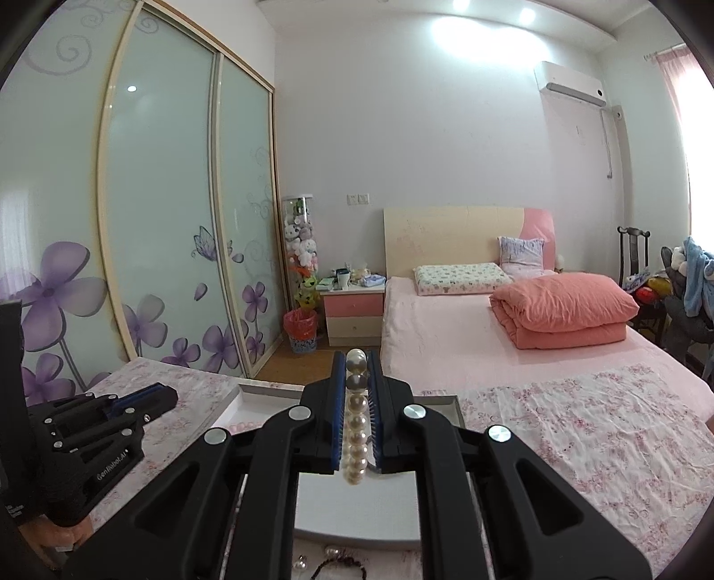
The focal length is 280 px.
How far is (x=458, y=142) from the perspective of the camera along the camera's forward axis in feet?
6.28

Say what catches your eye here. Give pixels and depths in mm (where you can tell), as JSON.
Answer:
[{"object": "white pearl bracelet", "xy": [356, 428]}, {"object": "dark bead bracelet", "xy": [339, 569]}, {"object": "tray", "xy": [453, 405], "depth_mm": 331}]

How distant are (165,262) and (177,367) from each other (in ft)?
2.63

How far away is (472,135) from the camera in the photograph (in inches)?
73.90

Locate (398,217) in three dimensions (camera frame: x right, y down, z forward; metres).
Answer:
(0.328, -0.564, 2.089)

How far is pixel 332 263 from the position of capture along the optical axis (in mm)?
2322

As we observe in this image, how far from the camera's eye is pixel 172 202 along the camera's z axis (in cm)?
106.7

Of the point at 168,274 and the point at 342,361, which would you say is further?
the point at 168,274

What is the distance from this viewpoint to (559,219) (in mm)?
1926

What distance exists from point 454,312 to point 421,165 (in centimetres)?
124.4

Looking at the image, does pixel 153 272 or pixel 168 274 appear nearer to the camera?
pixel 153 272

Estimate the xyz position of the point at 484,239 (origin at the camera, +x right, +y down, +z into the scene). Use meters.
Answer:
(1.024, -0.402, 2.011)

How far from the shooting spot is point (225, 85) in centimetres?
127.6

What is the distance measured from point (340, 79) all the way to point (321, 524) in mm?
2663

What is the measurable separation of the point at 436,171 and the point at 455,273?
0.86 meters

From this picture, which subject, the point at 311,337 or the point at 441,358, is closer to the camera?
the point at 441,358

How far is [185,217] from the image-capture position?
1175 mm

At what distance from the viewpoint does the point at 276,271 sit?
222.3 centimetres
